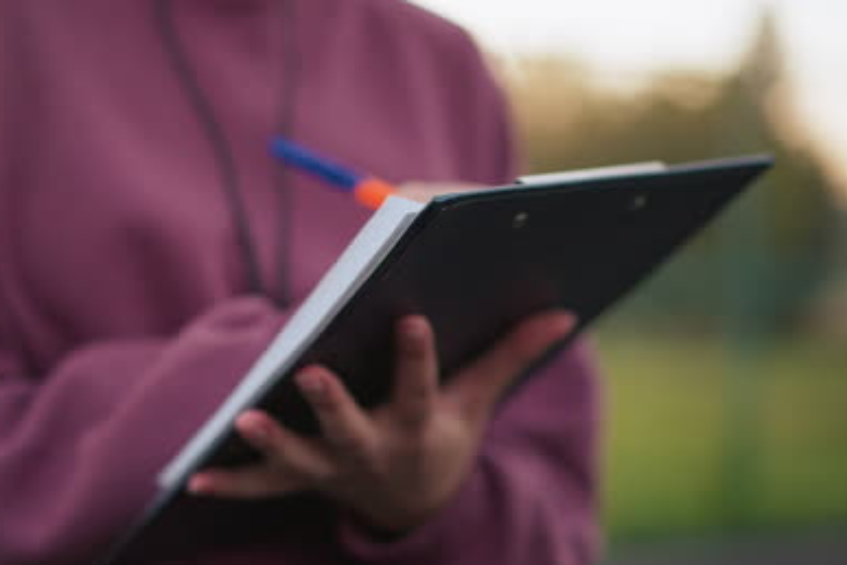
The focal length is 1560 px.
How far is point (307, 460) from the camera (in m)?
0.971
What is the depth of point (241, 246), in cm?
112.9
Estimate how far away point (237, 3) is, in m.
1.212
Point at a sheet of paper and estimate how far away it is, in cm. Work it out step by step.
Location: (300, 327)
Edges: (165, 487), (410, 200)
Span in the image = sqrt((410 - 165)**2 + (487 - 200)**2) = 377 px
True span ~ 20.8 cm
Distance from the camera = focal length * true span / span in the image = 1560 * 20.8 / 377 = 86.1 cm
